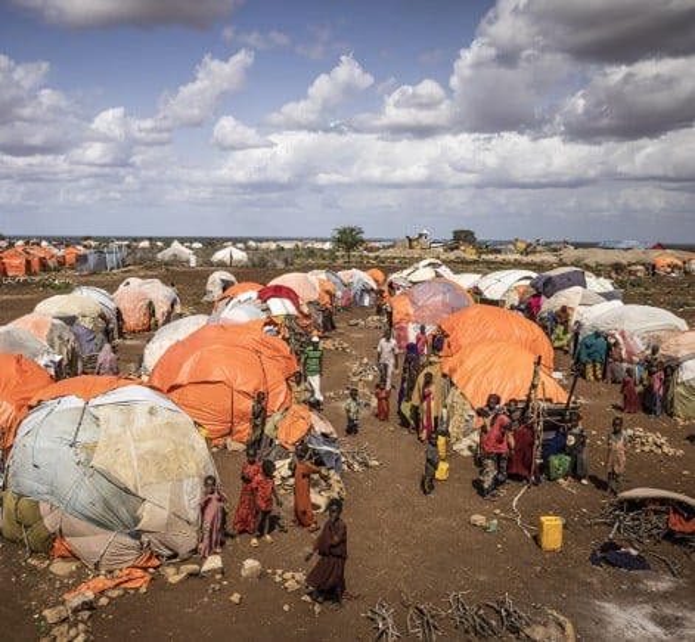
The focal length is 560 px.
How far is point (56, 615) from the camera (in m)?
7.293
